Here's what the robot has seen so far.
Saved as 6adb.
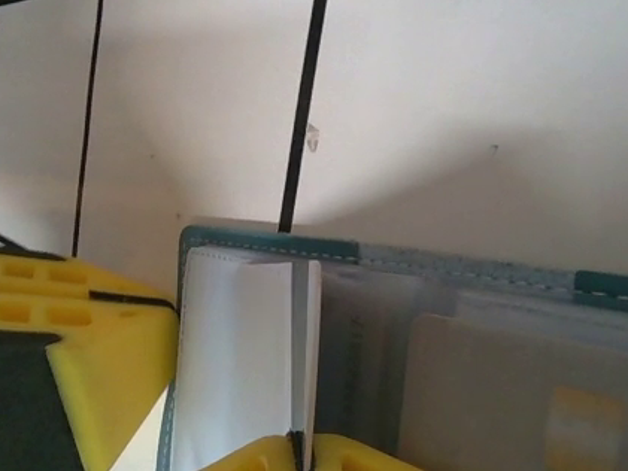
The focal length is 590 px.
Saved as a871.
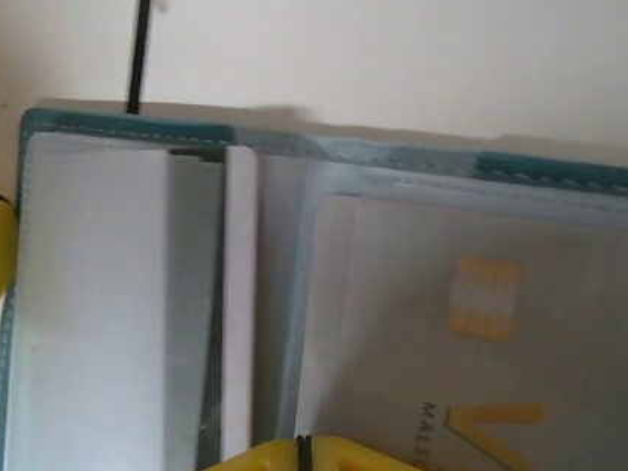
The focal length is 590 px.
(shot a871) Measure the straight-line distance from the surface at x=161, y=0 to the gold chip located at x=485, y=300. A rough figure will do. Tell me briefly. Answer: ~8cm
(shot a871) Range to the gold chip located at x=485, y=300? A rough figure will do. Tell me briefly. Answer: Close to 8cm.
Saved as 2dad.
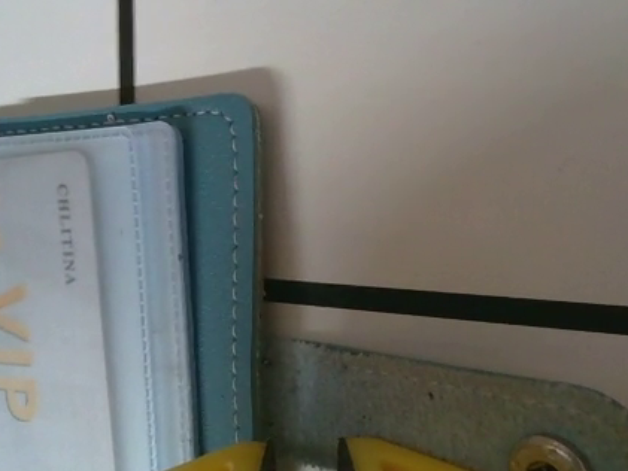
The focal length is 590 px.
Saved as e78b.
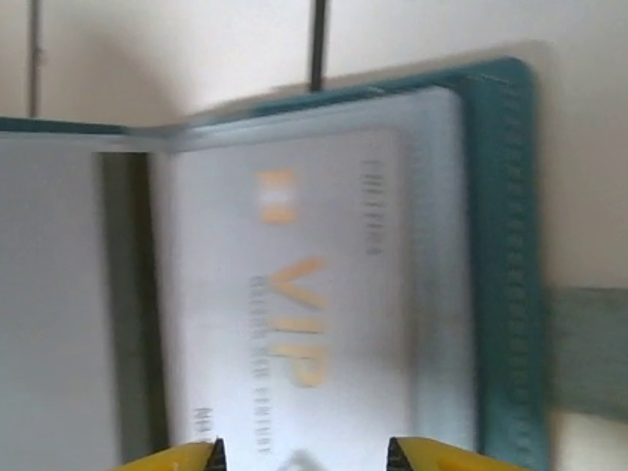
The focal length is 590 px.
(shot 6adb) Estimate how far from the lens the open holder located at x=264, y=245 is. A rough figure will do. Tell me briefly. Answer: Looks like 13cm.
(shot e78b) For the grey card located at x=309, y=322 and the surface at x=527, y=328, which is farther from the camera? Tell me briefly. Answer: The grey card located at x=309, y=322 is deeper.
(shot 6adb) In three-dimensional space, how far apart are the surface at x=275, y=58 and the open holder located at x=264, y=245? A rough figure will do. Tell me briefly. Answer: About 4cm.
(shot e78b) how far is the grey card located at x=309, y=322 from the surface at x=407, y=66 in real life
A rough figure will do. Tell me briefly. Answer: About 6cm apart.
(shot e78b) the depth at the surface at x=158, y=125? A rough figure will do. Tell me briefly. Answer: Looks like 15cm.
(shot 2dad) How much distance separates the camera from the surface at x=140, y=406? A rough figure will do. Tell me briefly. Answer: 10cm from the camera.
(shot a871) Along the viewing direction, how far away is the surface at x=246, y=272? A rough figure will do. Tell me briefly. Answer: The camera is 9cm from the surface at x=246, y=272.
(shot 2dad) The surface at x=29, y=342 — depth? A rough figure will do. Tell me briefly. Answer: Estimated at 11cm.
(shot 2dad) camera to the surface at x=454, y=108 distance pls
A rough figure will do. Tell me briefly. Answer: I'd estimate 9cm.
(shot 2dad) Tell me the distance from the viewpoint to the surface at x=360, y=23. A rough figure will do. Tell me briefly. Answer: Estimated at 9cm.
